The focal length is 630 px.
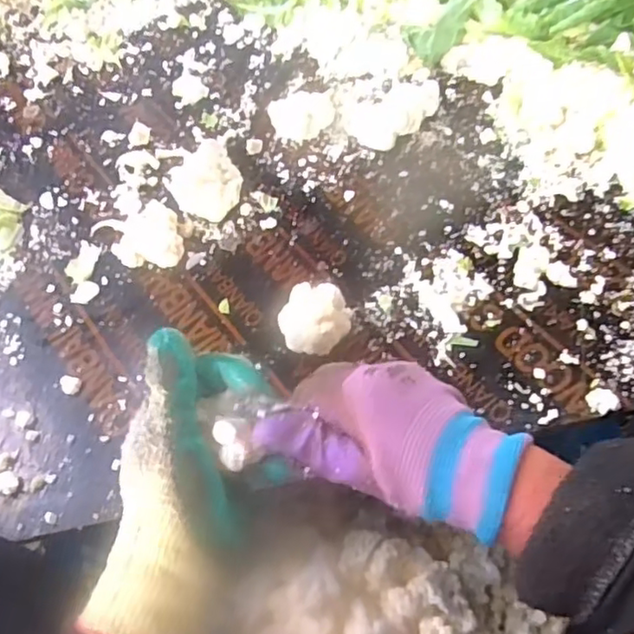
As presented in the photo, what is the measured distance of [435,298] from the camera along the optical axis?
0.547m

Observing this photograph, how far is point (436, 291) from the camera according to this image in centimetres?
55.1

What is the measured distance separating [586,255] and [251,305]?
30.4 cm

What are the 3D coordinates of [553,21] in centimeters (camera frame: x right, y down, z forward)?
(24.6, -30.9, 65.3)

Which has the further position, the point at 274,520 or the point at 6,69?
the point at 6,69

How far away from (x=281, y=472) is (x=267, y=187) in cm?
34.7

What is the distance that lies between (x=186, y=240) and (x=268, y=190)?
99 mm

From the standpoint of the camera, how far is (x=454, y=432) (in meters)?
0.344

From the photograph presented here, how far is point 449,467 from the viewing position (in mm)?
329

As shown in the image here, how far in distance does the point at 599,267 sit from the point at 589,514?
1.014 feet

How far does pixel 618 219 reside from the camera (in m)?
0.578

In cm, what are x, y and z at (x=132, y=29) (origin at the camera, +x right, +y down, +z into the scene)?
(-24.0, -37.2, 81.0)

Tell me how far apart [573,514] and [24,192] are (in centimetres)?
61.0

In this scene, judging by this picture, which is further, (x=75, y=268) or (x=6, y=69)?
(x=6, y=69)

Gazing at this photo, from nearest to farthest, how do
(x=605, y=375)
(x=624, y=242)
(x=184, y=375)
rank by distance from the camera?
(x=184, y=375)
(x=605, y=375)
(x=624, y=242)

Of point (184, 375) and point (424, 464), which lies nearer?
point (424, 464)

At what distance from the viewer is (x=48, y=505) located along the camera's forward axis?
49.4 cm

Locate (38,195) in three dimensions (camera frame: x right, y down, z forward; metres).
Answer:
(-0.295, -0.129, 0.663)

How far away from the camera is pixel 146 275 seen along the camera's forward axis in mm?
595

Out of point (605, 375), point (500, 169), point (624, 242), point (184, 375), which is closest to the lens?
point (184, 375)

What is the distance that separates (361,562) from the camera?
1.840ft

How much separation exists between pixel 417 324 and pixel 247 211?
0.211m

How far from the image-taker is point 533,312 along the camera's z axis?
1.742 ft
